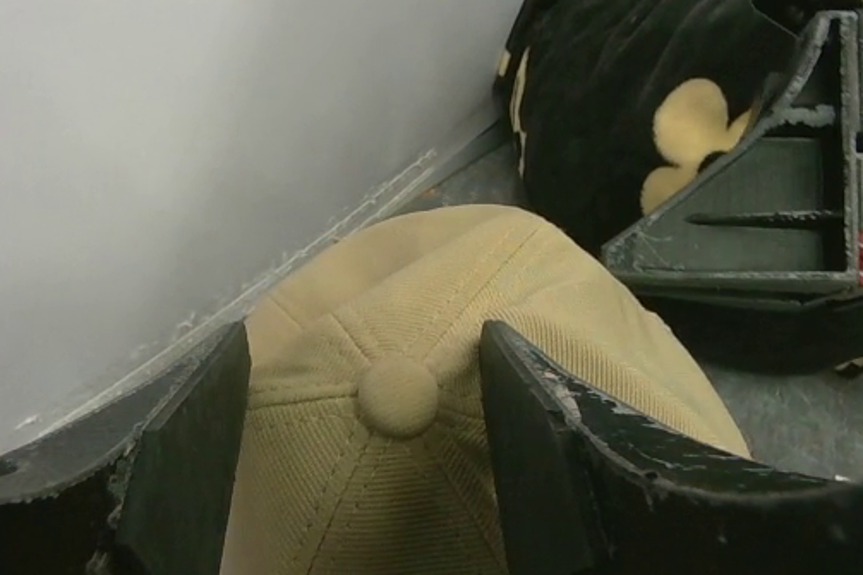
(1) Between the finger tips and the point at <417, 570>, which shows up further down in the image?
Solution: In the image, the point at <417, 570> appears further down.
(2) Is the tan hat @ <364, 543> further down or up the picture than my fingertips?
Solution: The tan hat @ <364, 543> is further down in the picture.
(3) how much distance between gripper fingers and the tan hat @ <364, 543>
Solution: Close to 0.043 m.
